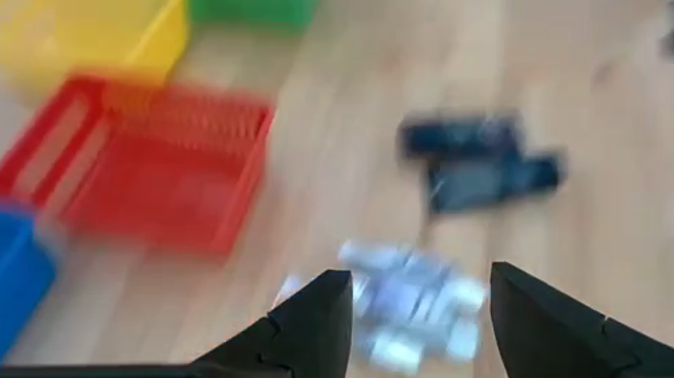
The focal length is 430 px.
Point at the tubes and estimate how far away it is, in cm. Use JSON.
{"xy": [403, 307], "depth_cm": 26.6}
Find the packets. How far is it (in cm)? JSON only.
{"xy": [479, 170], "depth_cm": 31.7}
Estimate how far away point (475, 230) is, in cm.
31.8
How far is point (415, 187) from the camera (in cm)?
33.4
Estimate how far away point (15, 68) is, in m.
0.335
